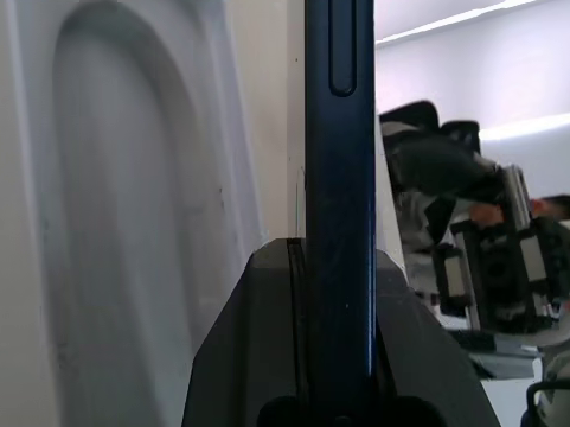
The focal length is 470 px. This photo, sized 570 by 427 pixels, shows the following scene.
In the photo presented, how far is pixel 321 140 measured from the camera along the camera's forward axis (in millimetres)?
62

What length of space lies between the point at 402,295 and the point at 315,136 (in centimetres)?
3.0

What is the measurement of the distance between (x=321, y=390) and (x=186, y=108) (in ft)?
0.408

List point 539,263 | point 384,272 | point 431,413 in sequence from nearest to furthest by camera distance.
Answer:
point 431,413 → point 384,272 → point 539,263

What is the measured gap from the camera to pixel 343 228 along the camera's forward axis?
6.1 centimetres

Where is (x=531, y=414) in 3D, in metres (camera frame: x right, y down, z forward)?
(0.161, 0.132, 0.306)

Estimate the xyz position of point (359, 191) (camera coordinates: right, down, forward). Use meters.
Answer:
(0.010, -0.003, 0.062)

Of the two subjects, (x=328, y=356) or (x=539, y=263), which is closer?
(x=328, y=356)

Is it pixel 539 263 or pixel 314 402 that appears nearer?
pixel 314 402

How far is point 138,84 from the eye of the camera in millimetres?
143

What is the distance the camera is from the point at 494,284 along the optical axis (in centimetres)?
21.6

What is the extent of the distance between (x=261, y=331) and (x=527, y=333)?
18.2 centimetres

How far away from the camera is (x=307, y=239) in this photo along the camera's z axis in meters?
0.062

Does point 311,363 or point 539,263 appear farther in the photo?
point 539,263

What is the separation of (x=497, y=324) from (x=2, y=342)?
203 millimetres

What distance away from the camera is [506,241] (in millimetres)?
215

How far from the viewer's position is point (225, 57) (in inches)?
7.40

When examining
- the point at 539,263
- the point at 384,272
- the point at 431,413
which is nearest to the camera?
the point at 431,413

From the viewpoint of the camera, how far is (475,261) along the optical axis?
0.231m

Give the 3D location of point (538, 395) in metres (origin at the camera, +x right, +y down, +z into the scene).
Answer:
(0.164, 0.118, 0.304)

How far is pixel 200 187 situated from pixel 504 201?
0.497 ft

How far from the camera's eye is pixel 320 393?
0.059 m
